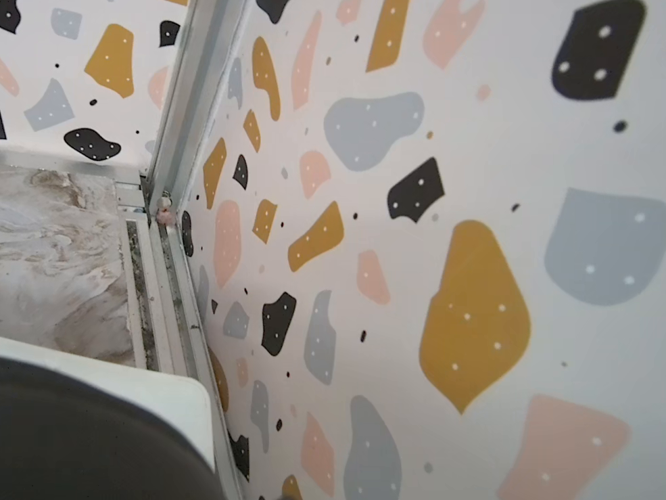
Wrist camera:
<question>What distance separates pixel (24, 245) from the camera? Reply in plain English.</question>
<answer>It's about 26.9 cm away.</answer>
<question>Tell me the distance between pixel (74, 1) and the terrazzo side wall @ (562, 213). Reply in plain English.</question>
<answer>Close to 33.2 cm.</answer>
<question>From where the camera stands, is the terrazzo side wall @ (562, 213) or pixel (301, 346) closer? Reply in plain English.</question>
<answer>The terrazzo side wall @ (562, 213) is the nearer one.</answer>
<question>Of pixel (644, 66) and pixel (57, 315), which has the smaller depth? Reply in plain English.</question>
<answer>Pixel (644, 66) is in front.</answer>
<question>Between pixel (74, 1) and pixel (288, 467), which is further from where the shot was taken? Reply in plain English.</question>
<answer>Pixel (74, 1) is the farther one.</answer>
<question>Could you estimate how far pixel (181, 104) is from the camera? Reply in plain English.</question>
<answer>Estimated at 36.3 cm.</answer>
